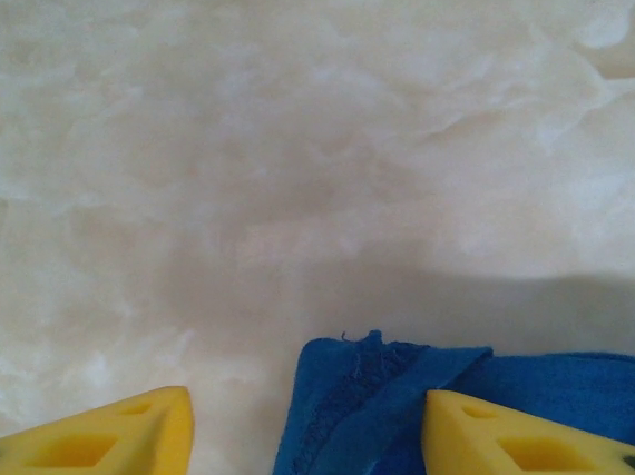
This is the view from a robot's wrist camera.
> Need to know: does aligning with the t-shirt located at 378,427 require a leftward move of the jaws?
No
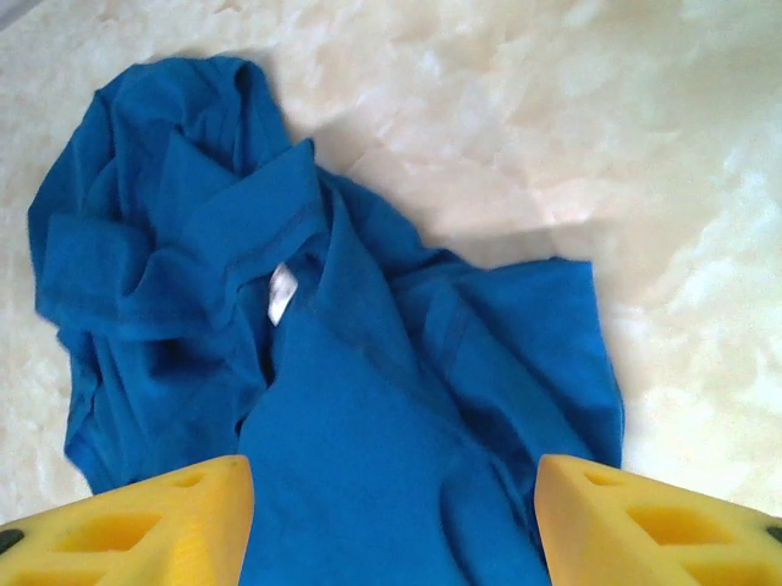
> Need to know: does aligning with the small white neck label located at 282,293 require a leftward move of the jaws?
Yes
